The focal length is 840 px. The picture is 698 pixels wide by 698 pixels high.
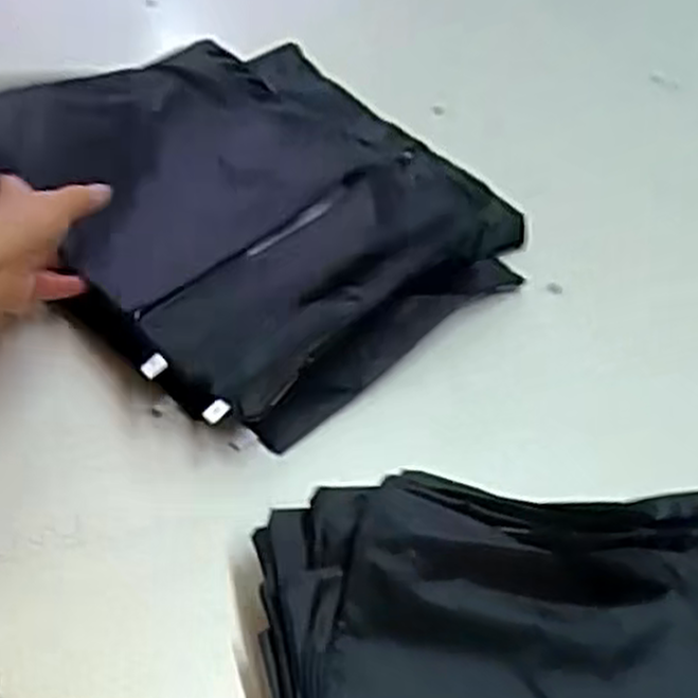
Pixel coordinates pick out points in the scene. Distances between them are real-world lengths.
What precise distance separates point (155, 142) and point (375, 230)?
0.210 m

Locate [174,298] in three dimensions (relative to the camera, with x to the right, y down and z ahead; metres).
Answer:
(-0.122, -0.033, 0.590)

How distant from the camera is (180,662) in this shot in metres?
0.465

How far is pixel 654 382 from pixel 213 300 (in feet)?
1.175

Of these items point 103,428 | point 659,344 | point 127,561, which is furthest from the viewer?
point 659,344

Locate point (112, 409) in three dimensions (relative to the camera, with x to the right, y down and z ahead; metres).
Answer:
(-0.168, 0.042, 0.583)

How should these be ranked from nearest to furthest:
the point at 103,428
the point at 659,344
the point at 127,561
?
the point at 127,561 < the point at 103,428 < the point at 659,344

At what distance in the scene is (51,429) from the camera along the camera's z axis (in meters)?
0.564

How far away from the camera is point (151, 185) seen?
0.684 meters

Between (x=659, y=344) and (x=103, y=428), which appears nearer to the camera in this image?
(x=103, y=428)

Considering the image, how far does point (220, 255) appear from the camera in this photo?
0.640 m

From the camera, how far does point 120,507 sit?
1.738 feet

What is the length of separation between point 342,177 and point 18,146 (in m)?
0.261

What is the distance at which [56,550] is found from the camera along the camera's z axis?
1.653ft

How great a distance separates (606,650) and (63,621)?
316 mm

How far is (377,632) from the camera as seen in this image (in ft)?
1.497

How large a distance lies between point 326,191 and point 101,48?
1.855 feet

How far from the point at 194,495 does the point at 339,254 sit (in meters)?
0.202

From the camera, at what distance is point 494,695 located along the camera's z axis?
0.451 meters

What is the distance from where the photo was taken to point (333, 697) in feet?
1.432

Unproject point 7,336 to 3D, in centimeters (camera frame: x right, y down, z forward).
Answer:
(-24.6, -1.0, 59.2)
